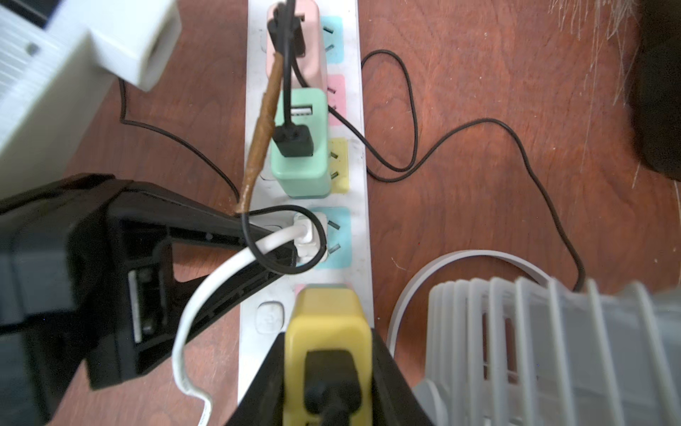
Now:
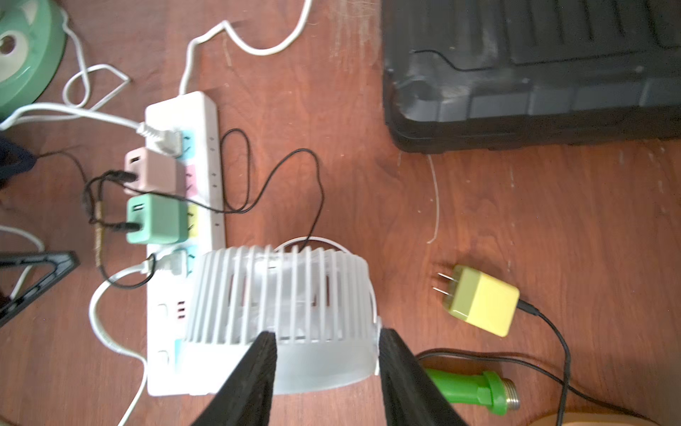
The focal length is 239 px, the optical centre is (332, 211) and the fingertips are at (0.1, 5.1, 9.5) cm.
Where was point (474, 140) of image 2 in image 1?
out of view
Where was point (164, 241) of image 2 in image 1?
[319, 187]
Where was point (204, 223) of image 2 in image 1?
[358, 179]
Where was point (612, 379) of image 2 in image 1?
out of view
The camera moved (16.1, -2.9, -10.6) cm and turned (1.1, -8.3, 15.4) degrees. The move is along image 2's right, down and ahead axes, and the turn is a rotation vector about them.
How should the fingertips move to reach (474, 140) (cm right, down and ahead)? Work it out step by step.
In image 1: out of view, so can't triangulate
Estimated depth ≈ 19.7 cm
Right of the camera ≈ 11.7 cm
Down from the camera ≈ -5.5 cm
From the fingertips = (right, down, depth) − fingertips = (11.7, -5.5, 19.7) − (0.1, 5.1, 9.5) = (11.6, -10.6, 10.2) cm
Between the fingers? no
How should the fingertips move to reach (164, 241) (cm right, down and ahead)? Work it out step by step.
In image 1: (319, 187)
Lens distortion: small
Corrected for the turn = (319, 187) rotated by (-1.1, 8.3, -15.4) degrees = (348, 191)
Shift in x = 348 − 164 = 184 px
Pixels from centre = 348 − 332 = 16 px
Depth = (focal length × move right − pixels from centre × move ahead) ÷ shift = (239 × 16.1 − 16 × (-10.6)) ÷ 184 = (3847.9 − (-169.6)) ÷ 184 = 4017.5 ÷ 184 = 21.8 cm
Right of the camera ≈ -15.3 cm
Down from the camera ≈ 2.5 cm
From the fingertips = (right, down, depth) − fingertips = (-15.3, 2.5, 21.8) − (0.1, 5.1, 9.5) = (-15.4, -2.6, 12.3) cm
Between the fingers? no
